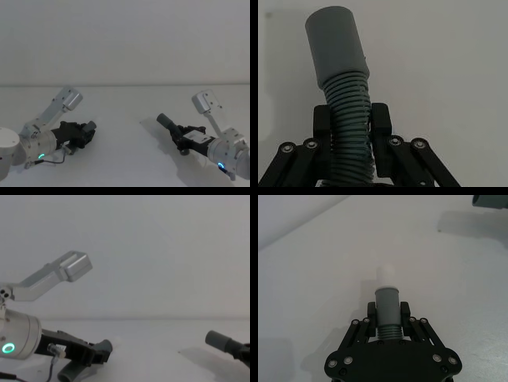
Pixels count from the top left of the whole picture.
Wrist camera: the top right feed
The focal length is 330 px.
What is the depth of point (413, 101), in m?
0.20
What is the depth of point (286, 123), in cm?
19.0
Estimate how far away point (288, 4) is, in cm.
21.8
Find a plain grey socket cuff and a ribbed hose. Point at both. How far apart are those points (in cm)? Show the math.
Plain grey socket cuff: at (337, 42), depth ≈ 17.0 cm
Ribbed hose: at (351, 121), depth ≈ 16.1 cm
Difference across the image ≈ 4.0 cm
Depth difference = 17.0 − 16.1 = 0.9 cm
Total distance = √(difference across the image² + depth difference²) = √(4.0² + 0.9²) = 4.1 cm
